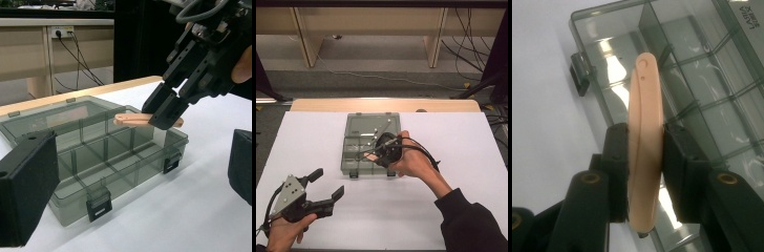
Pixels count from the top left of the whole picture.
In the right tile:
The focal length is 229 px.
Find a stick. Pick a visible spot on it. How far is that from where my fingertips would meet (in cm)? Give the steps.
Where the fingertips would meet: pixel (642, 139), depth ≈ 11.2 cm
Stick: pixel (645, 105), depth ≈ 8.6 cm
Ahead = object depth − fingertip depth = 8.6 − 11.2 = -2.6 cm
Right of the fingertips ≈ -0.1 cm
Down from the fingertips ≈ -1.4 cm
Total distance = √(ahead² + right² + down²) = √((-2.6)² + (-0.1)² + (-1.4)²) = 3.0 cm
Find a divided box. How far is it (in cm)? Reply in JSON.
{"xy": [739, 88], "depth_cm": 21.1}
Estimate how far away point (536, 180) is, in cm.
18.0
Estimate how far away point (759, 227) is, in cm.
4.9
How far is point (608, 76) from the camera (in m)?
0.206
